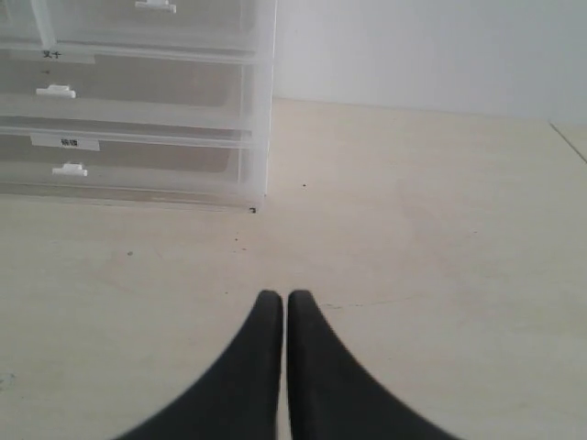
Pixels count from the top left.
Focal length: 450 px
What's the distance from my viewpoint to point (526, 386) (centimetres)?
27.9 centimetres
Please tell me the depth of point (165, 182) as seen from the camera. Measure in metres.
0.418 metres
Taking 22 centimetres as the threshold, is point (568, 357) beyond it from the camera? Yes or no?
yes
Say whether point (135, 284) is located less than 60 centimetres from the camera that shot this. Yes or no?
yes
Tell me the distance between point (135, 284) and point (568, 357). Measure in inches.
11.7 inches
